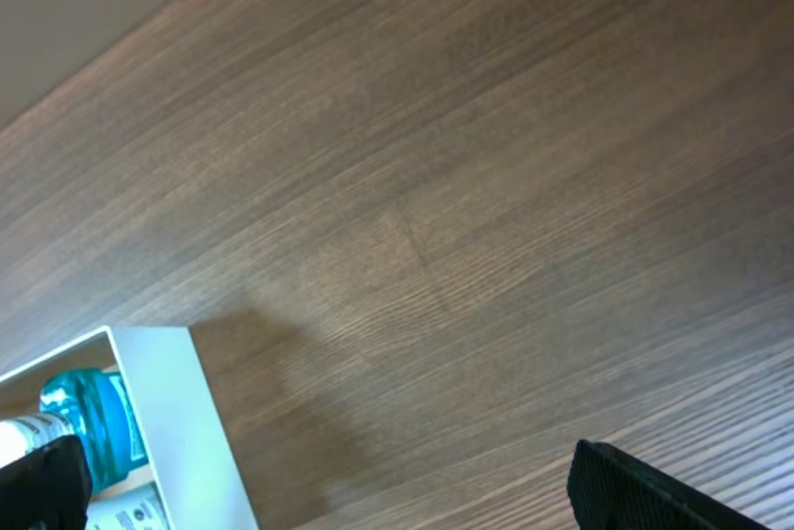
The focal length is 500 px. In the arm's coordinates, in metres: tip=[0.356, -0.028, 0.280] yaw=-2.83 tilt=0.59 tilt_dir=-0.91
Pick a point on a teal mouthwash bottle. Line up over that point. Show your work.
Teal mouthwash bottle: pixel (87, 409)
Going straight down, the gripper lands at: (429, 370)
Offset right in the image ≈ -0.196 m
Offset up in the image ≈ -0.020 m
Image right, in the arm's axes = (cos(yaw), sin(yaw)) = (cos(-2.83), sin(-2.83)) = (-0.952, -0.307)
Image up, in the arm's axes = (-sin(yaw), cos(yaw)) = (0.307, -0.952)
Move = offset right × image right + offset up × image up = -0.196 × (-0.952, -0.307) + (-0.020) × (0.307, -0.952) = (0.180, 0.079) m
Target = tip + move = (0.356, -0.028) + (0.180, 0.079) = (0.536, 0.051) m
Distance to move = √(0.180² + 0.079²) = 0.197 m
Already lined up (within 0.02 m)? 0.197 ≥ 0.02, so no
